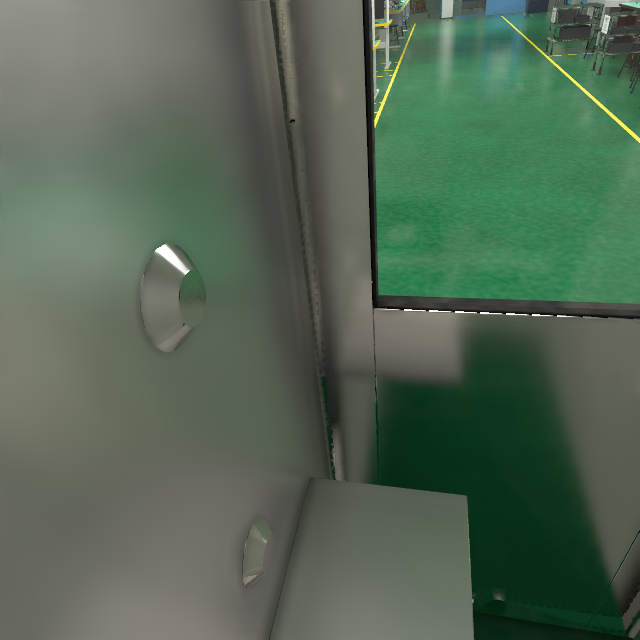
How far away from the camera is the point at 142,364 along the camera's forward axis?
357mm

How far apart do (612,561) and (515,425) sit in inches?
20.83

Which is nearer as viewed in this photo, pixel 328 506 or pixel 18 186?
pixel 18 186

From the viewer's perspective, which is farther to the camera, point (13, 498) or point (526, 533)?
point (526, 533)

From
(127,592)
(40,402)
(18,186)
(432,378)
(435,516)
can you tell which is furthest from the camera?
(432,378)

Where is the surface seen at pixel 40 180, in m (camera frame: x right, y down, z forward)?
(-0.150, -0.075, 0.256)

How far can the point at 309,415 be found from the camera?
90.5 centimetres

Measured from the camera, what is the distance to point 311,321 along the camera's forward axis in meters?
0.90

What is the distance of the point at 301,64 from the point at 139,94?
1.197 ft

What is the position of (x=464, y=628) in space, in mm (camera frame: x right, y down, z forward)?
(211, 450, 695)

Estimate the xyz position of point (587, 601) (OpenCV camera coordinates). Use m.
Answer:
(0.717, 0.755, 1.277)

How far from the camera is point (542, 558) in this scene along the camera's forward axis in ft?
3.94

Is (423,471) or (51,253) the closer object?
(51,253)

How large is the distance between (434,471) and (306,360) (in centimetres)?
45.1

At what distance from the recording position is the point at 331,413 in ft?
3.40

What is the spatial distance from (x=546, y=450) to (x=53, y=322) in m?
0.97

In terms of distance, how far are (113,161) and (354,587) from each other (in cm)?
71.5

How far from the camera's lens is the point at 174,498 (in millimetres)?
413

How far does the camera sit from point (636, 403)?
858 millimetres

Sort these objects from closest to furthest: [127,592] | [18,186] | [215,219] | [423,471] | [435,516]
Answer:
[18,186] < [127,592] < [215,219] < [435,516] < [423,471]

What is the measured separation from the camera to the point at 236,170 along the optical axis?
20.21 inches

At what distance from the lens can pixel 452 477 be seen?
3.552ft

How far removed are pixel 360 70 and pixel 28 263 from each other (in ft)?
1.72
